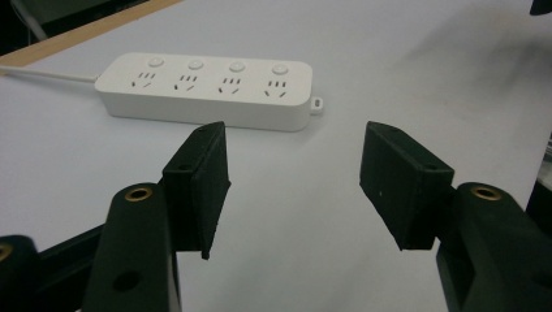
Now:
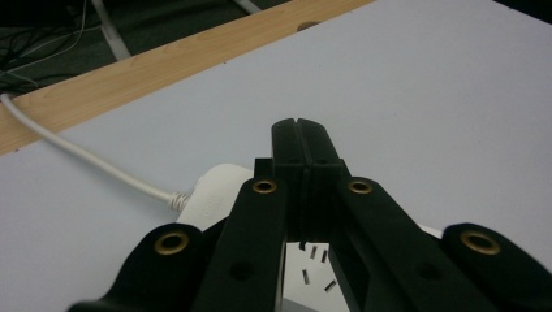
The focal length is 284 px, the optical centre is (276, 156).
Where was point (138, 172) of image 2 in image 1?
[75, 81]
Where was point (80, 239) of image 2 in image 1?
[36, 116]
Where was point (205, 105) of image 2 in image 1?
[122, 44]
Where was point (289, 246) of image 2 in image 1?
[166, 80]
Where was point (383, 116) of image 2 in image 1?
[249, 32]
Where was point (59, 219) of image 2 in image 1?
[19, 110]
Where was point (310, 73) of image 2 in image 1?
[200, 17]
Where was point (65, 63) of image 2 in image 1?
hidden
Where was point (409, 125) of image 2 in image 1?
[267, 34]
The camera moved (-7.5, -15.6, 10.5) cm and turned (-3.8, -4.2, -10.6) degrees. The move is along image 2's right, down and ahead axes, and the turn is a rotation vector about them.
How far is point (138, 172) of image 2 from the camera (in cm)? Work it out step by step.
Same point in image 1: (75, 81)
Lens distortion: small
Corrected for the turn = (75, 81) rotated by (3.8, 4.2, 10.6) degrees = (119, 31)
Parallax in y = 31 - 172 = -141 px
Pixels from centre = 31 - 156 = -125 px
Depth = (focal length × move down - pixels from centre × move ahead) / parallax = (284 × (-15.6) - (-125) × 10.5) / (-141) = (-4430.4 - (-1312.5)) / (-141) = -3117.9 / (-141) = 22.1 cm
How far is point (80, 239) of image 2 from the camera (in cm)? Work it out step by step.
Same point in image 1: (36, 116)
Lens distortion: small
Corrected for the turn = (36, 116) rotated by (3.8, 4.2, 10.6) degrees = (79, 59)
Parallax in y = 59 - 239 = -180 px
Pixels from centre = 59 - 156 = -97 px
Depth = (focal length × move down - pixels from centre × move ahead) / parallax = (284 × (-15.6) - (-97) × 10.5) / (-180) = (-4430.4 - (-1018.5)) / (-180) = -3411.9 / (-180) = 19.0 cm
